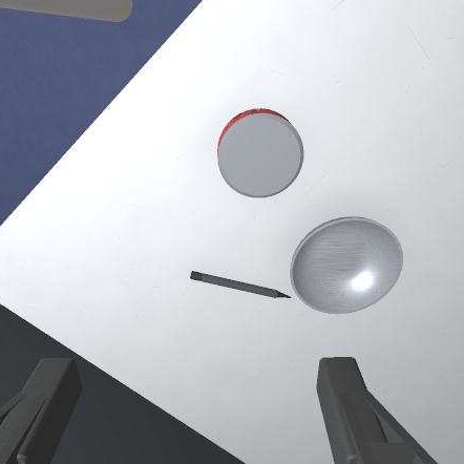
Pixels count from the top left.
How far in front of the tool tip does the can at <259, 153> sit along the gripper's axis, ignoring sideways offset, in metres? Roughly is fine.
0.29 metres
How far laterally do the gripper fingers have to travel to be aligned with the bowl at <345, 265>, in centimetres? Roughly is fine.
Right: 15 centimetres
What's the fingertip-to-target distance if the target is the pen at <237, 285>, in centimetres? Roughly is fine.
37 centimetres
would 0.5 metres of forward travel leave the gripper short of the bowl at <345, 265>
No
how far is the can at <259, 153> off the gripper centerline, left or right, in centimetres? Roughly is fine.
Right: 4 centimetres
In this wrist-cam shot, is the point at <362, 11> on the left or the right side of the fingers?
Right
